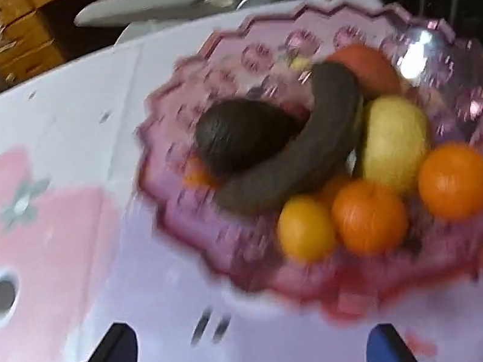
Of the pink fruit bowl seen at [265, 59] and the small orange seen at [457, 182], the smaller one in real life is the small orange.
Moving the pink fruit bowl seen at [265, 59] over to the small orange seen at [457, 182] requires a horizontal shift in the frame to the right.
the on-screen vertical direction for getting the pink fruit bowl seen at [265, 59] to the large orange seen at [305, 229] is down
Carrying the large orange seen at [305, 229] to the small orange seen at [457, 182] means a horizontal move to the right in the frame.
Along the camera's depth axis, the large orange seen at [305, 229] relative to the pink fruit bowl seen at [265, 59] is closer.
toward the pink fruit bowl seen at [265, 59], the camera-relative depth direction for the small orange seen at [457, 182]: farther
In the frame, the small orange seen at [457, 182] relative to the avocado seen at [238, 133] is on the right.
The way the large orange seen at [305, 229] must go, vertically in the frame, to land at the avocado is up.
